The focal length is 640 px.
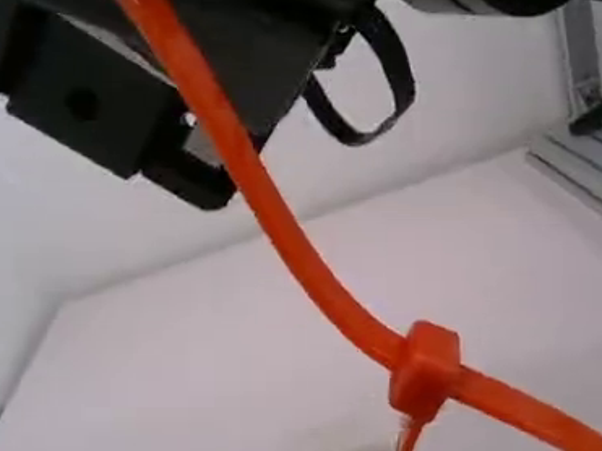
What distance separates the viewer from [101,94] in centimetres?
14.2

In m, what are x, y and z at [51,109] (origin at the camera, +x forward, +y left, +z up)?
(0.142, 0.051, 0.024)

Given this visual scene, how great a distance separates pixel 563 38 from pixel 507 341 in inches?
18.83

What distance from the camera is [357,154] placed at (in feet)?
2.885

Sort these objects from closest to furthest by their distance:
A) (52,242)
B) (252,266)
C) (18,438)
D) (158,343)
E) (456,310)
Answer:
(456,310)
(18,438)
(158,343)
(252,266)
(52,242)

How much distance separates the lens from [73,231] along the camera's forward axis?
2.968ft

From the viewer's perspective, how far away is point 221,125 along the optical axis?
0.281 ft

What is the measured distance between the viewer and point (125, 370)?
0.697m

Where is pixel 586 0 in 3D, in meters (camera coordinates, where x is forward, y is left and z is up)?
(0.779, -0.360, 0.286)

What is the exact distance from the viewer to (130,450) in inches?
22.11

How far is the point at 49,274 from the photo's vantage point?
927mm

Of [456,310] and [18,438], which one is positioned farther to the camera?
[18,438]

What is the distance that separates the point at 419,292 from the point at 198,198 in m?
0.507

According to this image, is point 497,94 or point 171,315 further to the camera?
point 497,94

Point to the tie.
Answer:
[289, 252]

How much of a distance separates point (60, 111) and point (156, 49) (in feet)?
0.224

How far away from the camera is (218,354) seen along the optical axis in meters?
0.657

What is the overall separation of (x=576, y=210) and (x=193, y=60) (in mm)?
664
